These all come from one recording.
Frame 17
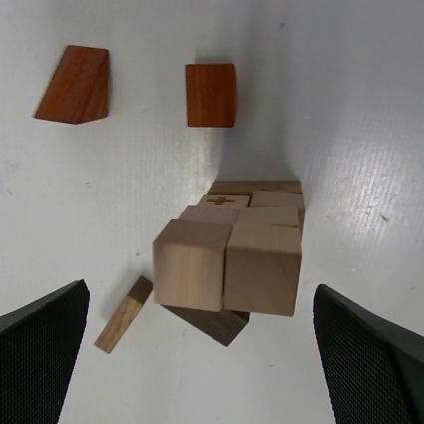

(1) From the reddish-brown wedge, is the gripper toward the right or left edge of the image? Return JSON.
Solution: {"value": "right"}
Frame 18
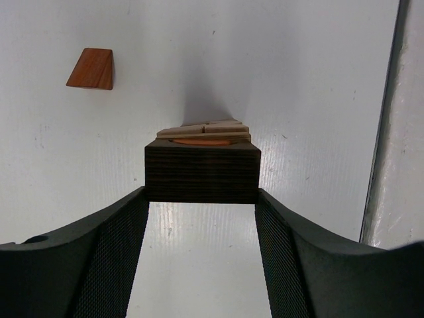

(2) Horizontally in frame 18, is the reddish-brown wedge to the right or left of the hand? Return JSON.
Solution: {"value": "left"}
